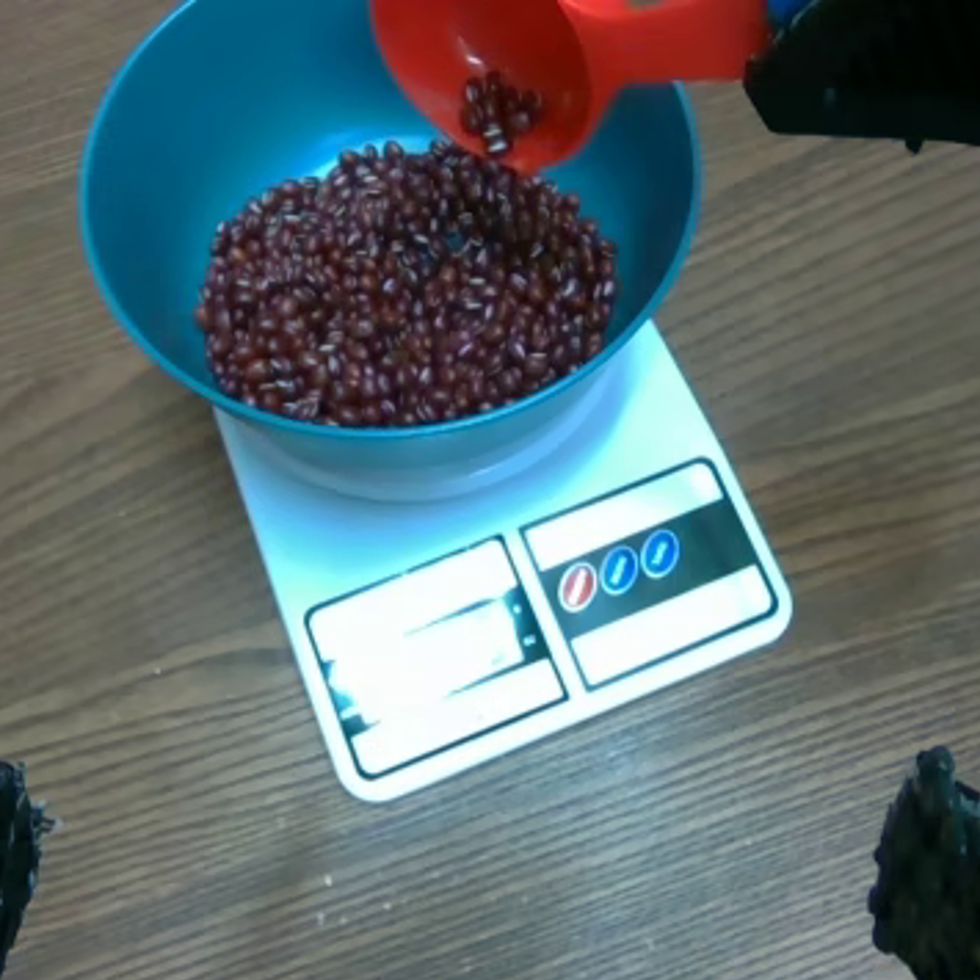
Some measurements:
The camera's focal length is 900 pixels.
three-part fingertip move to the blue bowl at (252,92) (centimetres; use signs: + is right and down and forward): (-7.1, -6.3, 24.7)
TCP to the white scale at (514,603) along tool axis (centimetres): 16.9
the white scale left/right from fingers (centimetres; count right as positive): 1.3
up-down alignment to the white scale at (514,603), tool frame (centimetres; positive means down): 8.2
